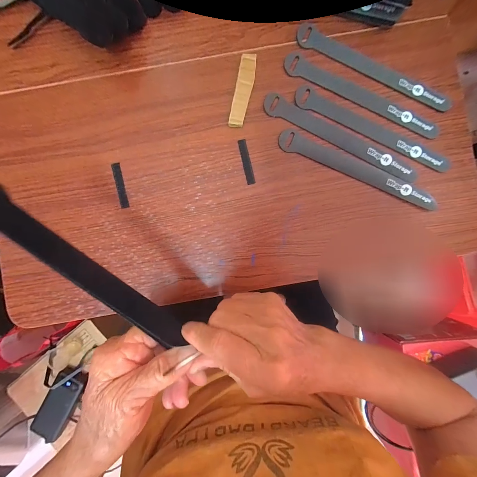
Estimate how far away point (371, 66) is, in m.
0.259
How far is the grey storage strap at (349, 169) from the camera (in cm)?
25.8
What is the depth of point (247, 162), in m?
0.260
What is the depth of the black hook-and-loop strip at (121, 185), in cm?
26.2
